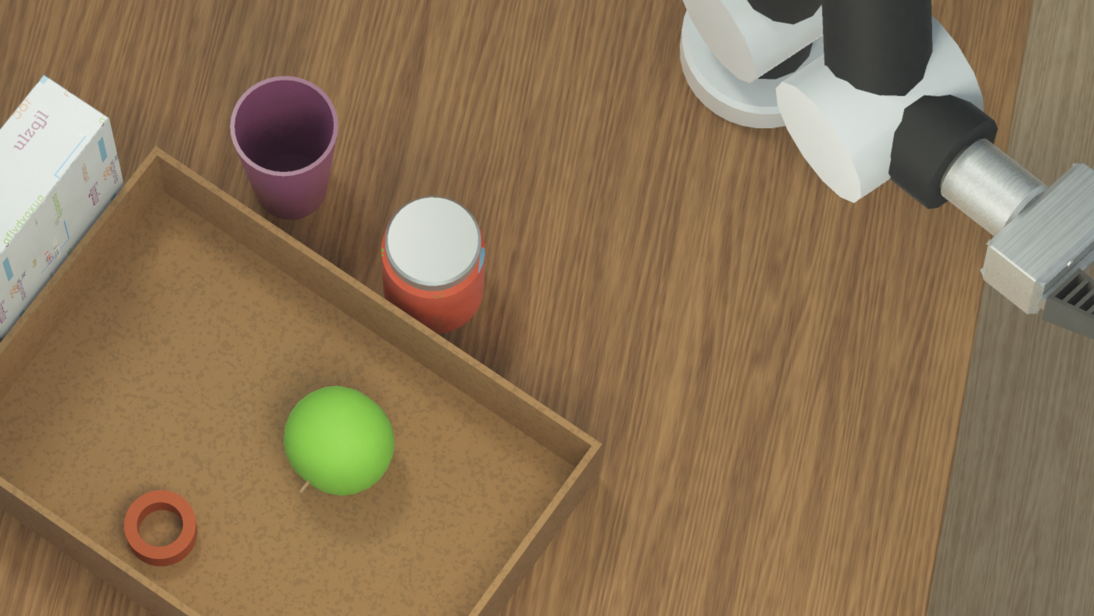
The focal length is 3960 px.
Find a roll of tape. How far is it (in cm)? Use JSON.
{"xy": [153, 505], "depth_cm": 274.5}
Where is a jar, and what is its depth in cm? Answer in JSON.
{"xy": [434, 263], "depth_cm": 271.9}
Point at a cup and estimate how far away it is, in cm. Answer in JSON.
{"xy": [286, 144], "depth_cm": 283.4}
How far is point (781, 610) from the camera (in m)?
2.75
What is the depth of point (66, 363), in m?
2.79
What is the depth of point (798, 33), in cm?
274.8
